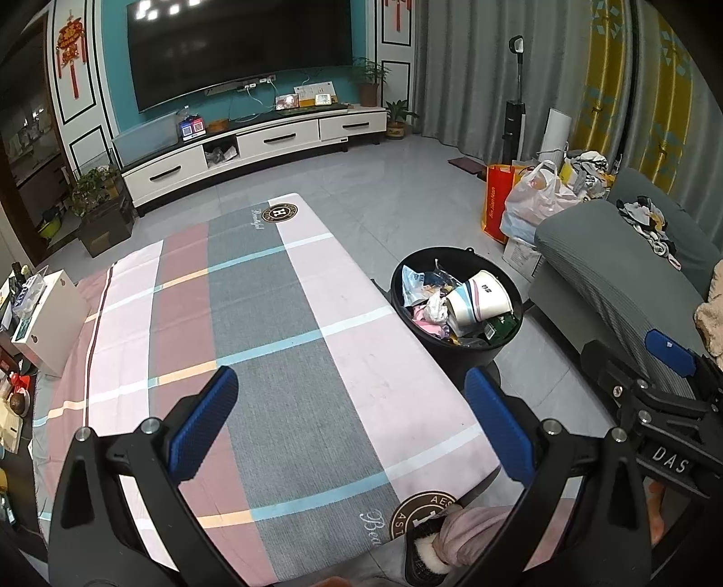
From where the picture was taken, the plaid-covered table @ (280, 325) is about 0.386 meters away.
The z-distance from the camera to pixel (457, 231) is 1.252 meters.
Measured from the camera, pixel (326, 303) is 0.414 meters away.
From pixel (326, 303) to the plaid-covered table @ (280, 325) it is 0.076 meters.
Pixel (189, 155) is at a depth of 1.436 meters.
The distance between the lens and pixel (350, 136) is 2.059 meters.
